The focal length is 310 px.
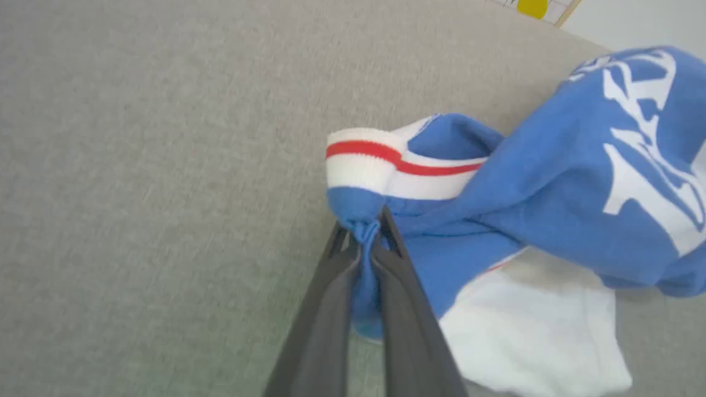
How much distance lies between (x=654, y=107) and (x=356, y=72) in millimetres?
160

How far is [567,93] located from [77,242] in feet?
0.697

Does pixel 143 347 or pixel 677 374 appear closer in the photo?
pixel 143 347

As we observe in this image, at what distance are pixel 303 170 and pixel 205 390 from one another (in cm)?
10.2

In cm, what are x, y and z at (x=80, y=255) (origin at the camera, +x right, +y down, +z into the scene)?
(-11.3, 2.4, 12.1)

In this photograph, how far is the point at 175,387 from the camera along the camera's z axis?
11.2 centimetres

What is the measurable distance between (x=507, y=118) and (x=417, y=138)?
3.74 inches

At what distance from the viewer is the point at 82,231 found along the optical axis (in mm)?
125

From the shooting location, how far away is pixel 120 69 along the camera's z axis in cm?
16.4

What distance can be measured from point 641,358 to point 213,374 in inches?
8.24

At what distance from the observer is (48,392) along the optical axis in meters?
0.103

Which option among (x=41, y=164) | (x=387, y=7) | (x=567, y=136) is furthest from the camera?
(x=387, y=7)

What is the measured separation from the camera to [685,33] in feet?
2.702

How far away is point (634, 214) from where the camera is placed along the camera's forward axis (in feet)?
0.356

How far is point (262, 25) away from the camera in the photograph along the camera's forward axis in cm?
20.2

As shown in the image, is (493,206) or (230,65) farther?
(230,65)

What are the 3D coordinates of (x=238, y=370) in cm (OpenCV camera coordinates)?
(-4.5, 6.7, 11.8)

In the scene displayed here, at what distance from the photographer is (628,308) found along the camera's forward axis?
0.161 m

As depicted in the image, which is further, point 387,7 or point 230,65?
point 387,7

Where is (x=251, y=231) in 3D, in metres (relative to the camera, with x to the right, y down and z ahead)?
(-0.047, 0.015, 0.138)

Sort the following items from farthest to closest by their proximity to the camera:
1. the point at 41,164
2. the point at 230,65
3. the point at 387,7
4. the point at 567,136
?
1. the point at 387,7
2. the point at 230,65
3. the point at 41,164
4. the point at 567,136

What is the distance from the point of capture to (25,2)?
182 mm

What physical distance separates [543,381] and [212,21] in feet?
0.911
